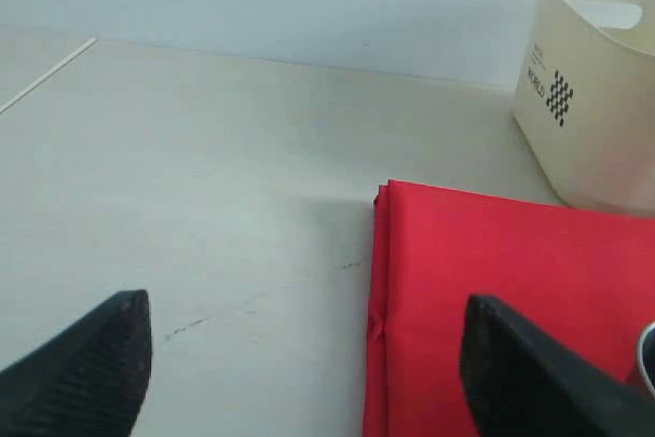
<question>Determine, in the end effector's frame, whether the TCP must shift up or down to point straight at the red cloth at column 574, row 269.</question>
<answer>Move the gripper down.</answer>
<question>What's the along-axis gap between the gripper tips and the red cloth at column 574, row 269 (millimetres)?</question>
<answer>I'd say 215 millimetres.</answer>
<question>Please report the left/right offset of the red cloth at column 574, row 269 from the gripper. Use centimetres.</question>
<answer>That's 17.6 centimetres to the right.</answer>
